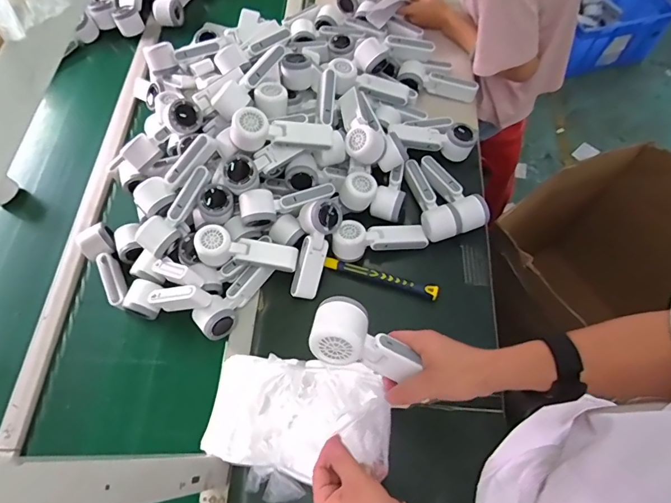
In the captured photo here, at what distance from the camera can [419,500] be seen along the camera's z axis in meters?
0.667

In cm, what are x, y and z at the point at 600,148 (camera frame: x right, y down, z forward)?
(109.6, -42.7, 178.4)

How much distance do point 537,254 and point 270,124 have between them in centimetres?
100.9

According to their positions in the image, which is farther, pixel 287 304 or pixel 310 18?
pixel 310 18

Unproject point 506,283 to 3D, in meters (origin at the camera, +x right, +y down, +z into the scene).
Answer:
(0.394, 0.073, 0.997)

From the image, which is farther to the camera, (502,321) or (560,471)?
(502,321)

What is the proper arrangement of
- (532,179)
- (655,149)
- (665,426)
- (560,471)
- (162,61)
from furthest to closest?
(532,179) > (655,149) > (162,61) > (560,471) > (665,426)

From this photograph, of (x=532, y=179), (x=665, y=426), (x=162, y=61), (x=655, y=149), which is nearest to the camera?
(x=665, y=426)

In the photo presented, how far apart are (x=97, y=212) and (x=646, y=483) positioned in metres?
0.908

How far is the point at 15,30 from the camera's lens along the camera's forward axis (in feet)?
0.880

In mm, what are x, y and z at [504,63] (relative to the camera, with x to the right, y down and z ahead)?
(345, -383, 880)

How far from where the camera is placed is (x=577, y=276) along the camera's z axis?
4.366ft

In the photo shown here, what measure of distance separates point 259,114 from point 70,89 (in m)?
0.681

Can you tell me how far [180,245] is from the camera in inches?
29.15

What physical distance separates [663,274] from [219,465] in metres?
1.219

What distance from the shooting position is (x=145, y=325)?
75.8 cm

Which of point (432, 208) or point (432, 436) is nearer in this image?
point (432, 436)

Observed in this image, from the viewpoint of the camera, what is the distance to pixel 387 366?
463 millimetres

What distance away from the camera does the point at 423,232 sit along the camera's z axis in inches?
30.36

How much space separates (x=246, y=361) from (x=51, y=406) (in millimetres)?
344

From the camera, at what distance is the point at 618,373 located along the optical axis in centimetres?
41.6

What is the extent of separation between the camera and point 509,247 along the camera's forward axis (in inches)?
37.93

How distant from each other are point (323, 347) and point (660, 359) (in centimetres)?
31.9
